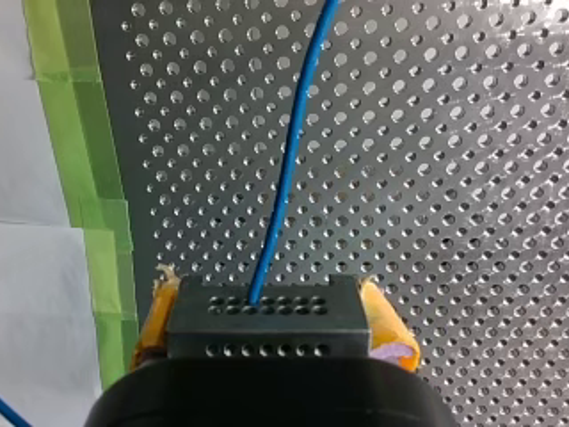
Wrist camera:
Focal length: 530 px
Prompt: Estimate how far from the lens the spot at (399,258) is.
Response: Looking through the camera, the spot at (399,258) is about 43.0 centimetres away.

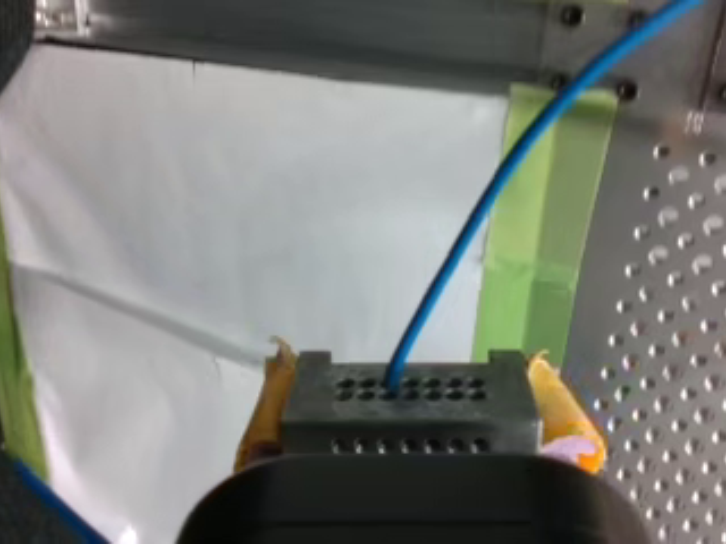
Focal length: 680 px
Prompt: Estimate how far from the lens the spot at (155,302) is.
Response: Looking through the camera, the spot at (155,302) is about 49.5 centimetres away.

